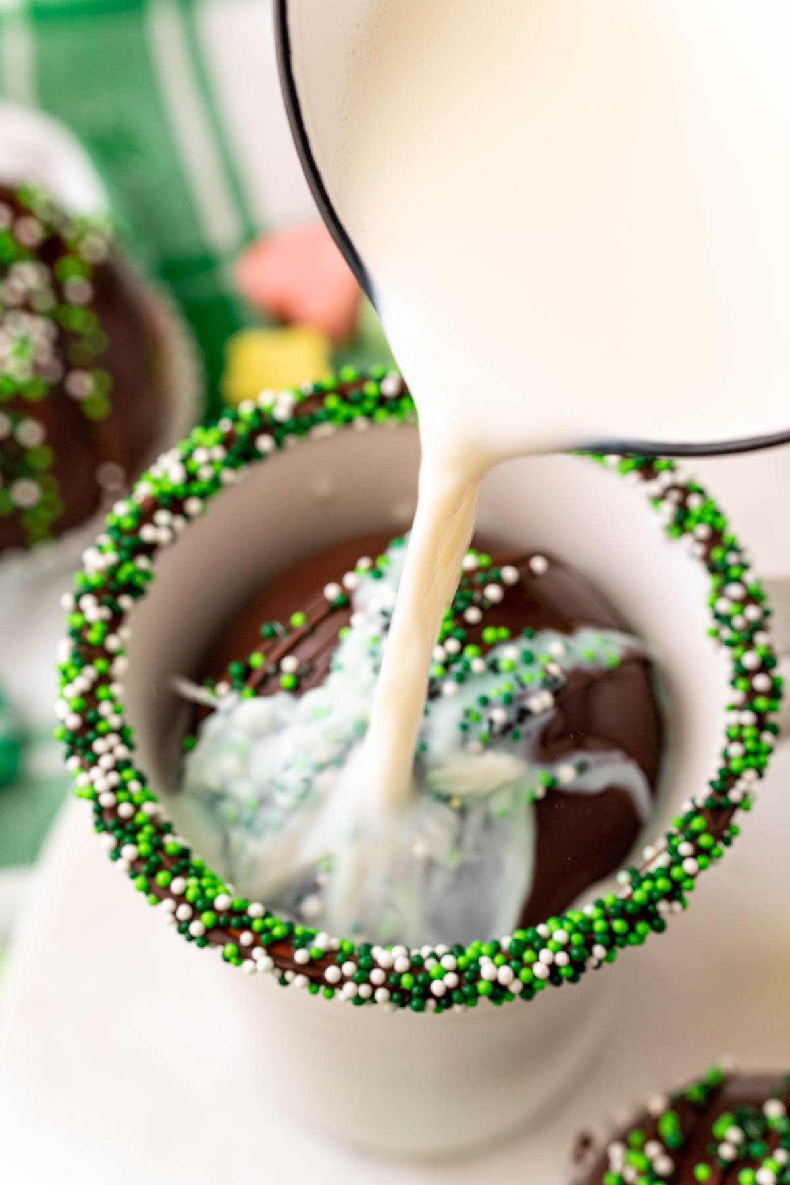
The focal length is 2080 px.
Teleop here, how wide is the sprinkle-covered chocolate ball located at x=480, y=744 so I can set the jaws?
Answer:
Approx. 0.062 m.
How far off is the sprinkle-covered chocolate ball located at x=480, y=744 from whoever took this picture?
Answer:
Approx. 0.278 m.
